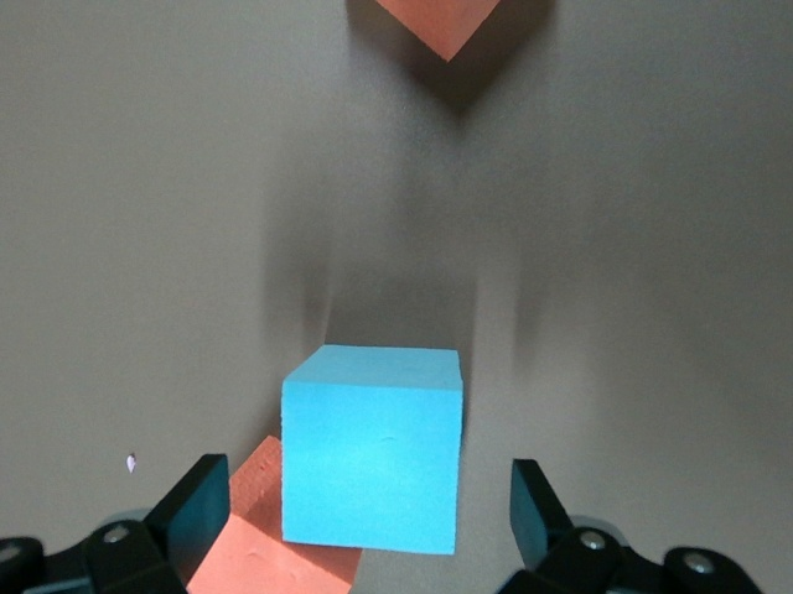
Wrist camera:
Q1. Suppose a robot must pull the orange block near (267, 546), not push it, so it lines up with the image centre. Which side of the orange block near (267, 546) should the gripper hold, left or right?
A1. right

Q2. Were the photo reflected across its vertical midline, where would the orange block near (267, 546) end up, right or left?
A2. right

